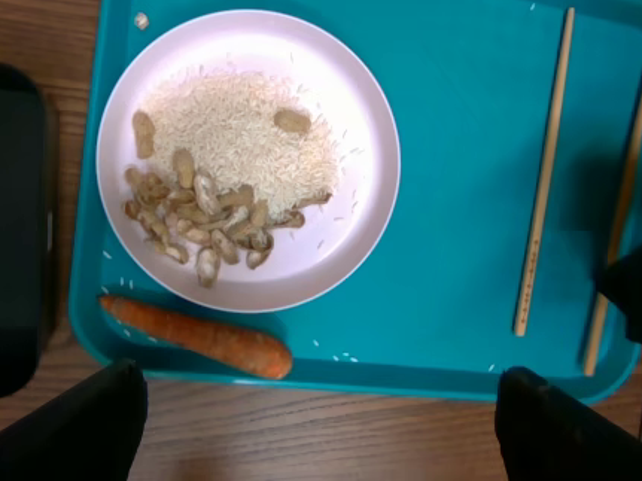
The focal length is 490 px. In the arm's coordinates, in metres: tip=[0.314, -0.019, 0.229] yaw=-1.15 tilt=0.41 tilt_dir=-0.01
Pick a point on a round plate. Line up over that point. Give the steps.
Round plate: pixel (248, 40)
Where the gripper would land: (260, 236)
Gap right in the picture ≈ -0.008 m
Gap up in the picture ≈ 0.122 m
Picture right, in the arm's axes = (cos(yaw), sin(yaw)) = (cos(-1.15), sin(-1.15)) = (0.408, -0.913)
Picture up, in the arm's axes = (-sin(yaw), cos(yaw)) = (0.913, 0.408)
Move = gap right × picture right + gap up × picture up = -0.008 × (0.408, -0.913) + 0.122 × (0.913, 0.408) = (0.108, 0.057) m
Goal = tip + move = (0.314, -0.019) + (0.108, 0.057) = (0.422, 0.038) m
Length of the move = √(0.108² + 0.057²) = 0.122 m
Lined up already (within 0.02 m)? 0.122 ≥ 0.02, so no
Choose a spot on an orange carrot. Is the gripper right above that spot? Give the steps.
Orange carrot: pixel (248, 349)
Where the gripper would land: (260, 236)
Gap right in the picture ≈ -0.009 m
Gap up in the picture ≈ -0.069 m
Picture right, in the arm's axes = (cos(yaw), sin(yaw)) = (cos(-1.15), sin(-1.15)) = (0.408, -0.913)
Picture up, in the arm's axes = (-sin(yaw), cos(yaw)) = (0.913, 0.408)
Move = gap right × picture right + gap up × picture up = -0.009 × (0.408, -0.913) + (-0.069) × (0.913, 0.408) = (-0.067, -0.020) m
Goal = tip + move = (0.314, -0.019) + (-0.067, -0.020) = (0.247, -0.039) m
Length of the move = √((-0.067)² + (-0.020)²) = 0.070 m
Lined up (within 0.02 m)? 0.070 ≥ 0.02, so no
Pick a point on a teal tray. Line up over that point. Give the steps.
Teal tray: pixel (446, 14)
Where the gripper would land: (260, 236)
Gap right in the picture ≈ 0.126 m
Gap up in the picture ≈ 0.150 m
Picture right, in the arm's axes = (cos(yaw), sin(yaw)) = (cos(-1.15), sin(-1.15)) = (0.408, -0.913)
Picture up, in the arm's axes = (-sin(yaw), cos(yaw)) = (0.913, 0.408)
Move = gap right × picture right + gap up × picture up = 0.126 × (0.408, -0.913) + 0.150 × (0.913, 0.408) = (0.188, -0.054) m
Goal = tip + move = (0.314, -0.019) + (0.188, -0.054) = (0.502, -0.073) m
Length of the move = √(0.188² + (-0.054)²) = 0.196 m
Lined up already (within 0.02 m)? 0.196 ≥ 0.02, so no
